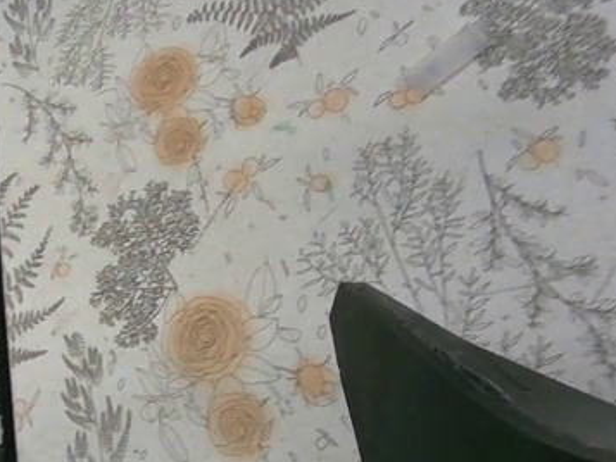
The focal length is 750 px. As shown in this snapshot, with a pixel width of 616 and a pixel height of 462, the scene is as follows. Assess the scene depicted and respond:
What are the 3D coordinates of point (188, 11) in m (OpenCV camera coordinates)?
(-0.067, -0.124, 0.411)

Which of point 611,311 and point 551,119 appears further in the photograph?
point 551,119

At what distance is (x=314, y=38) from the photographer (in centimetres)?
38.0

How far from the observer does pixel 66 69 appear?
423 millimetres

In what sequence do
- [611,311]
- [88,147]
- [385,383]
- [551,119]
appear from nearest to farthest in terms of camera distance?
1. [385,383]
2. [611,311]
3. [551,119]
4. [88,147]

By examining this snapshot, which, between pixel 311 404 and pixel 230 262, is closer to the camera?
pixel 311 404

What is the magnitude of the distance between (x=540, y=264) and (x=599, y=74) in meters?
0.085

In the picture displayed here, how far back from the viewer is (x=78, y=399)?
348 mm

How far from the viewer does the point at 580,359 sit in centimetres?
30.0

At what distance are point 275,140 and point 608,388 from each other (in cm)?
17.3

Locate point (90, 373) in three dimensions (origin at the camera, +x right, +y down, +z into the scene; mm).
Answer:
(-105, 69, 351)

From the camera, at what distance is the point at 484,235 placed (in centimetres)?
32.5

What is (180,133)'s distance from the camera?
384 millimetres

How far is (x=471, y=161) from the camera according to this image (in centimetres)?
33.7

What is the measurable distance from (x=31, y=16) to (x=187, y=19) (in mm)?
116

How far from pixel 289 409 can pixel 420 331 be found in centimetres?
21.0

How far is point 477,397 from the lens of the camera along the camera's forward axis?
0.095m

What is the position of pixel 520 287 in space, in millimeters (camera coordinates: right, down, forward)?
(80, 22, 315)

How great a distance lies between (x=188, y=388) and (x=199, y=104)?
0.483ft

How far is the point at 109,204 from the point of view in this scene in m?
0.381

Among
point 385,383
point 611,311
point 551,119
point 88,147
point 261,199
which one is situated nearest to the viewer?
point 385,383

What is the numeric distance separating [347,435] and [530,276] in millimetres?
95

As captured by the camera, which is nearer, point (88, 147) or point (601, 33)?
point (601, 33)
